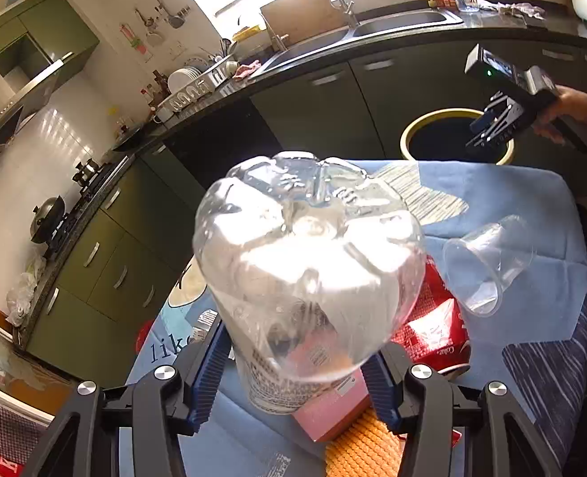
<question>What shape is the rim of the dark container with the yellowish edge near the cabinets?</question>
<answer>Round</answer>
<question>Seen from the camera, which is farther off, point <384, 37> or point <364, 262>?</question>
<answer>Point <384, 37></answer>
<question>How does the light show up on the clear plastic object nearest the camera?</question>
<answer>It makes bright, shiny reflections on the plastic.</answer>
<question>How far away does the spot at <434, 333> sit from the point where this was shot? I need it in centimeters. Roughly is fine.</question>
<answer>18 cm</answer>
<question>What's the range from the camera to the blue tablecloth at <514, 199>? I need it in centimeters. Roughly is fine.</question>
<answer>26 cm</answer>
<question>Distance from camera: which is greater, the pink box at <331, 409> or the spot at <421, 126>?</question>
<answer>The spot at <421, 126></answer>
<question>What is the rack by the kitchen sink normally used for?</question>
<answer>It is used to hold washed dishes while they dry.</answer>
